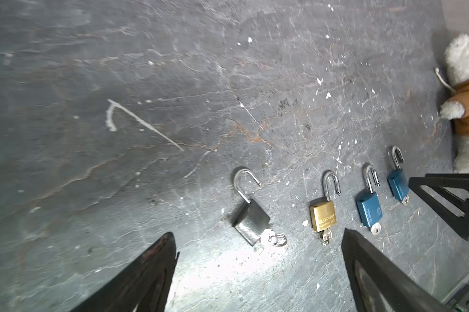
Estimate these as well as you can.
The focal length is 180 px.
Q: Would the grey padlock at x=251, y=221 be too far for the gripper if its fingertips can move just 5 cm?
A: yes
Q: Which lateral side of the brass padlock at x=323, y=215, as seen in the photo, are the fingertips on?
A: left
